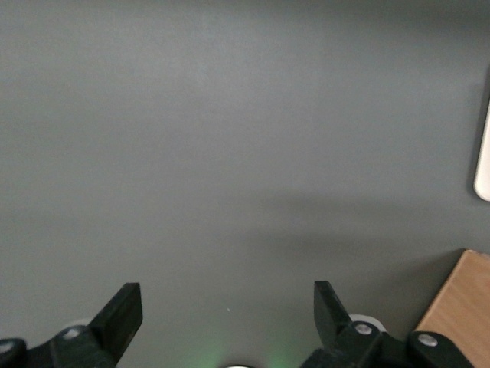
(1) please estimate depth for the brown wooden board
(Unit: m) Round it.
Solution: It's roughly 0.55 m from the lens.
